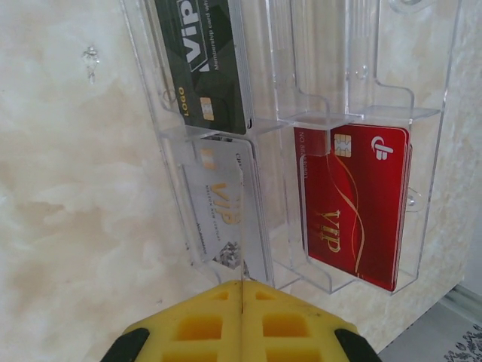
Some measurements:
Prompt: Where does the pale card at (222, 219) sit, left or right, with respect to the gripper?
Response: left

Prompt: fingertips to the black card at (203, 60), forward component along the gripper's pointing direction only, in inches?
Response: roughly 2.9 in

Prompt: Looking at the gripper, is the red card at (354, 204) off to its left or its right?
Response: right

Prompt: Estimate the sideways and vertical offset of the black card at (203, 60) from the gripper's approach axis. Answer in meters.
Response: 0.017 m left / 0.065 m up

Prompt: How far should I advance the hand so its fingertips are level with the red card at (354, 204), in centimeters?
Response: roughly 6.0 cm

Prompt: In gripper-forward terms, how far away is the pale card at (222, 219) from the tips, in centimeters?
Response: roughly 7.9 cm

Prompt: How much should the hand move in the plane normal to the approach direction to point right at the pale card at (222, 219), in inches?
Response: 0.4 in left / 0.8 in down

